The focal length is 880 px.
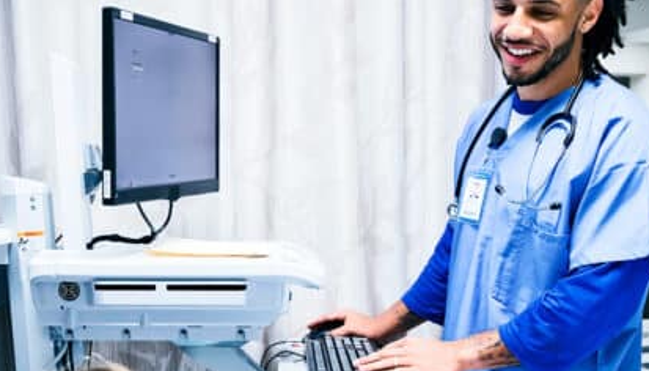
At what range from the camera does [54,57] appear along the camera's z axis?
1.53 meters

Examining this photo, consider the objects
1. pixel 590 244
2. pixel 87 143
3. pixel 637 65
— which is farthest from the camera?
pixel 637 65

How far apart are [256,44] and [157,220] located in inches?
18.4

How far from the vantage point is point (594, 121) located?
1.46 metres

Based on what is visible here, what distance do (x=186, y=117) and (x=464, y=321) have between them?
0.67 meters

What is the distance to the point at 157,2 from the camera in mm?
2027

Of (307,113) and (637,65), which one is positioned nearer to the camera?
(307,113)

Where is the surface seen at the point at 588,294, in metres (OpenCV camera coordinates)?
(0.41, 0.17, 1.34)

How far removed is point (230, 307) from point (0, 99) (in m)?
0.84

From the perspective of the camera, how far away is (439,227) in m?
2.15

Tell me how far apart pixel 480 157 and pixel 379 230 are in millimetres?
516

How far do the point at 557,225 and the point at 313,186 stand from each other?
0.78m

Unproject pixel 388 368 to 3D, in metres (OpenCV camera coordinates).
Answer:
(0.10, 0.30, 1.40)

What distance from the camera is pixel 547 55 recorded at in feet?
4.85

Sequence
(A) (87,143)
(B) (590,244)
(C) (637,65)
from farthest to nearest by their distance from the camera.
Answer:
(C) (637,65), (A) (87,143), (B) (590,244)

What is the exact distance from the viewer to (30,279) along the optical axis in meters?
1.47

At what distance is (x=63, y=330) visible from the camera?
1517mm

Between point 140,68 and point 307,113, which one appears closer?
point 140,68

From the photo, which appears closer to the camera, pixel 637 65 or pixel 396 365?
pixel 396 365

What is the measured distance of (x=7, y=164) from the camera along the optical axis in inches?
77.1

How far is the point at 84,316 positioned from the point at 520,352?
730 mm

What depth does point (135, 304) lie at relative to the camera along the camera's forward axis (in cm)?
145

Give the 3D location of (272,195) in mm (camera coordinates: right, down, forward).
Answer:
(-123, 25, 2089)
